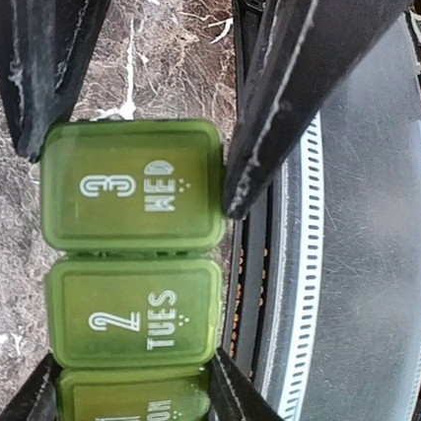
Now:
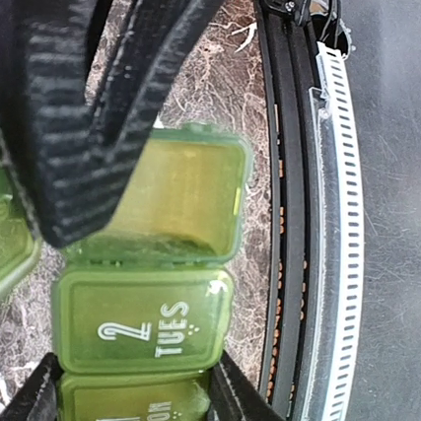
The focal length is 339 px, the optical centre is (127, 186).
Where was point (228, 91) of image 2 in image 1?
[200, 79]
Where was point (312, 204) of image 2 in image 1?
[274, 194]
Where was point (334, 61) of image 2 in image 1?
hidden
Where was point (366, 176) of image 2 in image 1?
[328, 173]
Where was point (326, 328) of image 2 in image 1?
[285, 316]
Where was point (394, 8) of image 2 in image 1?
hidden
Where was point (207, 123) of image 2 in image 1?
[178, 108]
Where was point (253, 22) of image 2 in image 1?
[230, 17]
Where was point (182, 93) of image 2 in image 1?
[156, 77]
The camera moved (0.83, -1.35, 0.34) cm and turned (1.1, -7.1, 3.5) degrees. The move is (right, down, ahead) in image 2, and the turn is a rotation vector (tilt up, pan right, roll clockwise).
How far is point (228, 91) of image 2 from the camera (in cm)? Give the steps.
Same point in image 1: (200, 79)
Lens distortion: too large to triangulate
Estimated depth: about 30.4 cm
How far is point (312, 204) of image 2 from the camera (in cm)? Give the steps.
Same point in image 1: (274, 194)
Lens distortion: too large to triangulate
Estimated depth: about 29.5 cm
